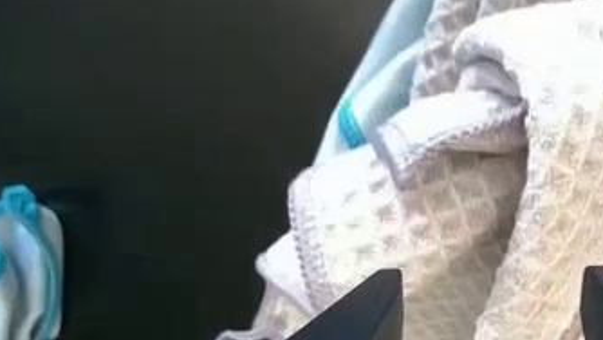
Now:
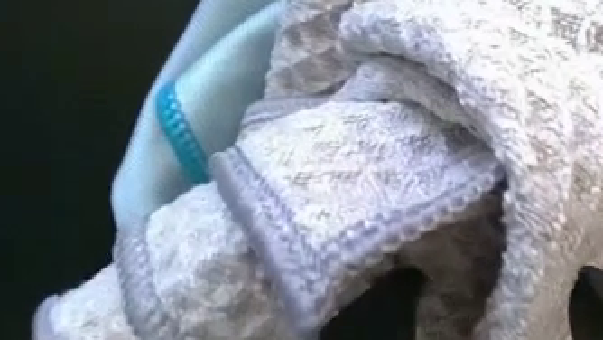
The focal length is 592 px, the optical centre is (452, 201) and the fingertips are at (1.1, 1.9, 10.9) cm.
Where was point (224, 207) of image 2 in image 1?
[371, 150]
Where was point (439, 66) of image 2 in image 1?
[496, 52]
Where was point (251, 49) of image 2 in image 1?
[402, 74]
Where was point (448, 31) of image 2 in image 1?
[505, 33]
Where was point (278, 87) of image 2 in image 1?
[417, 96]
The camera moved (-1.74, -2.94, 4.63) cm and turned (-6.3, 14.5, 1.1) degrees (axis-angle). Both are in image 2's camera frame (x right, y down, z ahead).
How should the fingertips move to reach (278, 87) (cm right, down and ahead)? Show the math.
Match in image 1: (417, 96)
Lens distortion: small
Without the rotation = (417, 96) rotated by (6.3, -14.5, -1.1) degrees = (255, 22)
Shift in y = 22 - 87 = -65 px
Pixels from centre = 22 - 201 = -179 px
Depth = (focal length * move down - pixels from centre * move ahead) / shift = (592 * (-2.94) - (-179) * 4.63) / (-65) = (-1740.48 - (-828.77)) / (-65) = -911.71 / (-65) = 14.0 cm
Right of the camera = (x - centre x) * depth / focal length = (278 - 452) * 14.0 / 592 = -4.1 cm
Down from the camera = (y - centre y) * depth / focal length = (87 - 201) * 14.0 / 592 = -2.7 cm
From the fingertips = (right, down, depth) - fingertips = (-4.1, -2.7, 14.0) - (1.1, 1.9, 10.9) = (-5.2, -4.6, 3.1) cm
Is that point where the fingertips would close? no
